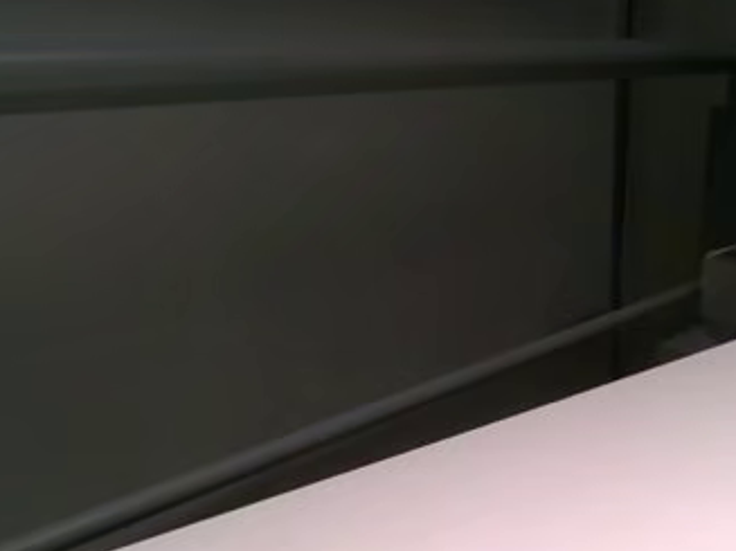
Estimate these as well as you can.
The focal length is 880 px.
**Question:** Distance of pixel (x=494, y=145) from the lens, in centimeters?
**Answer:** roughly 126.7 centimeters

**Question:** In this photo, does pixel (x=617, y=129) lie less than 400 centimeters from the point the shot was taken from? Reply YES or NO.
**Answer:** YES

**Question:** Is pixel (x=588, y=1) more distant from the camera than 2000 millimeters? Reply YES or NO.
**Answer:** NO

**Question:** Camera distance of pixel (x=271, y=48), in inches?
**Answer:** roughly 29.4 inches

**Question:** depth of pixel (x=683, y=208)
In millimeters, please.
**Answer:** roughly 1628 millimeters

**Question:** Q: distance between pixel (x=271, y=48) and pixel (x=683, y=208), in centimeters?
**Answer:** roughly 110.5 centimeters

